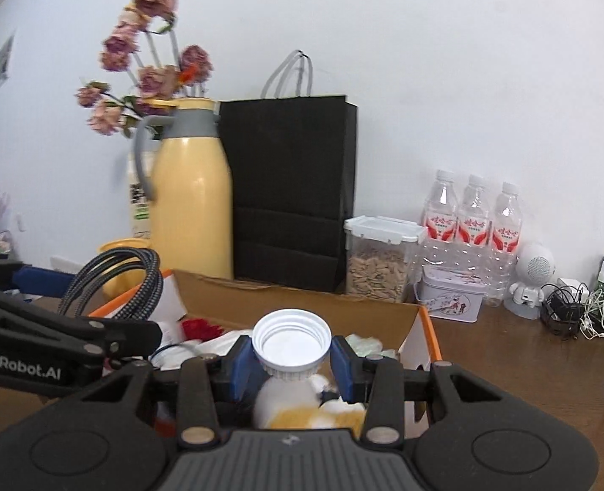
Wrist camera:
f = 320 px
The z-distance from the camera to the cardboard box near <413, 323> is 33.6 cm.
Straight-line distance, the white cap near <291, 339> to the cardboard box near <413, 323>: 23.9 cm.
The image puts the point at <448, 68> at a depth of 47.5 cm.
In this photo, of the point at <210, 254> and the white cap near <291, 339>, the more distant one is the point at <210, 254>.
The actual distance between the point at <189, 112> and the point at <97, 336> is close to 40.7 cm.
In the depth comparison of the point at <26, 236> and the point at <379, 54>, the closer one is the point at <379, 54>.
